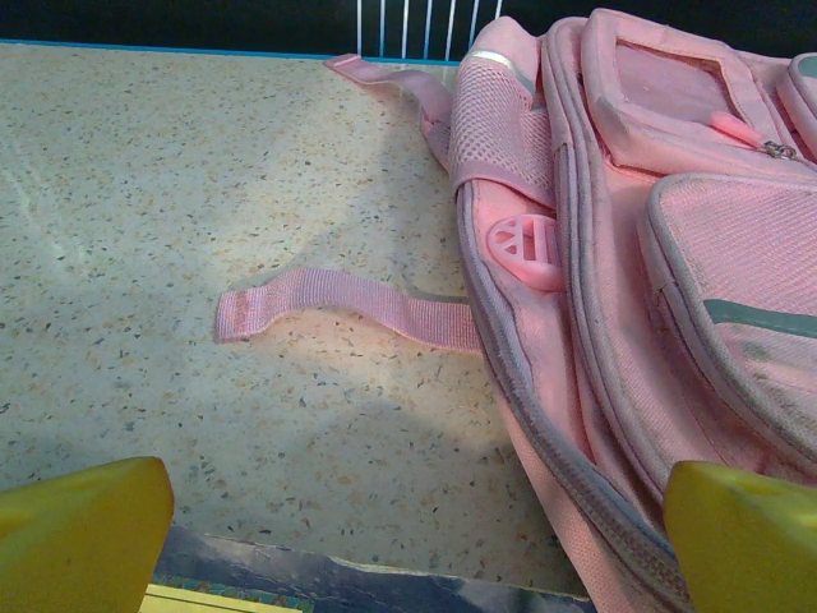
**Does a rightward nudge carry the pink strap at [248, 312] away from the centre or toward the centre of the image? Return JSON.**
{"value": "toward the centre"}

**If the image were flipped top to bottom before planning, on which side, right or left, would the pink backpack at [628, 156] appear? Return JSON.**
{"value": "right"}

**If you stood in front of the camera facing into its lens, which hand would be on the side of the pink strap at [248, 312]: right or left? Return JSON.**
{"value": "right"}

